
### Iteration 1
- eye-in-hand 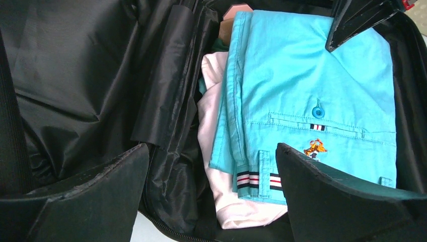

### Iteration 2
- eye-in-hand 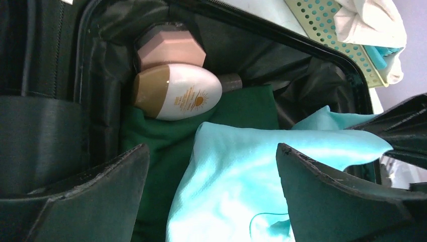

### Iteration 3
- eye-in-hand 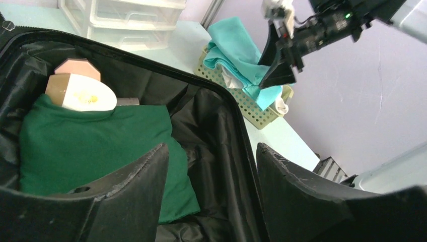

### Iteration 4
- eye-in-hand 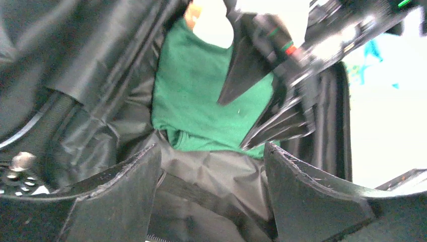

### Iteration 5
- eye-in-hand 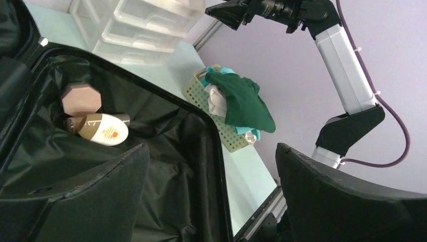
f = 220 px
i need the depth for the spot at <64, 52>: 364 millimeters
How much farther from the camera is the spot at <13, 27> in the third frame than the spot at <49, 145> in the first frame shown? 40 millimeters
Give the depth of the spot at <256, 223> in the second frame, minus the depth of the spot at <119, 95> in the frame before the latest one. -39 millimeters
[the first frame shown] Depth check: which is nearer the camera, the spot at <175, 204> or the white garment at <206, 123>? the spot at <175, 204>
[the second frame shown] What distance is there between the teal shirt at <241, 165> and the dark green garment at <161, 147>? 75 millimeters
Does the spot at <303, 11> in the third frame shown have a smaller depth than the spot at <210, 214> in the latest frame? no
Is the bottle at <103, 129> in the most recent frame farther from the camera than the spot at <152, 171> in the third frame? yes
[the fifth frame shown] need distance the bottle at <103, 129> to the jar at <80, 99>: 69 millimeters
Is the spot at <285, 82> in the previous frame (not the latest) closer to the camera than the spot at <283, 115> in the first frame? yes
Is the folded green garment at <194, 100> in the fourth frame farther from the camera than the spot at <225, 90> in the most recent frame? no
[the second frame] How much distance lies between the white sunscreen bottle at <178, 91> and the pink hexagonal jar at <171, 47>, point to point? 39 millimeters
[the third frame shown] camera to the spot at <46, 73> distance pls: 327 millimeters
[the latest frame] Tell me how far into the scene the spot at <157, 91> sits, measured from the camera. 472 millimeters
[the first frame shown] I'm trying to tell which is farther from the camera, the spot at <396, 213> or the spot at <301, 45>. the spot at <301, 45>
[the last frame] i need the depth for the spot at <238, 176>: 698 millimeters
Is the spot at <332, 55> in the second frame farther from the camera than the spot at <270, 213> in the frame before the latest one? no
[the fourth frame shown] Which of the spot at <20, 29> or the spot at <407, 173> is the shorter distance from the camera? the spot at <20, 29>
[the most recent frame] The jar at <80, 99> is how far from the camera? 396 millimeters
